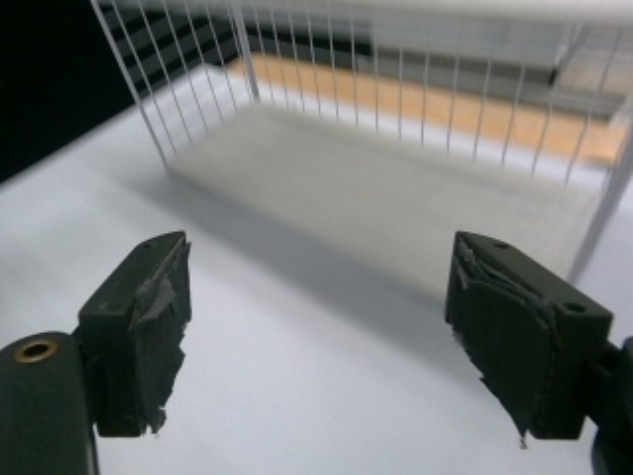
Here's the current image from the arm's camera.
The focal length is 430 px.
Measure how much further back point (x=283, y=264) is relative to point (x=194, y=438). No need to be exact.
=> roughly 92 mm
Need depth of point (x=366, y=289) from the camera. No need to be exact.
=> roughly 332 mm
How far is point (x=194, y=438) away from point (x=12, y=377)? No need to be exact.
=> roughly 242 mm
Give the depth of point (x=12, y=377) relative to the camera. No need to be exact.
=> roughly 56 mm
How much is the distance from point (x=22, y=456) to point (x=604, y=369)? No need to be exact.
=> roughly 82 mm
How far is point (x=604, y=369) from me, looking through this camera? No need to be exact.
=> roughly 70 mm
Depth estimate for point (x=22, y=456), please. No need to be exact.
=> roughly 45 mm
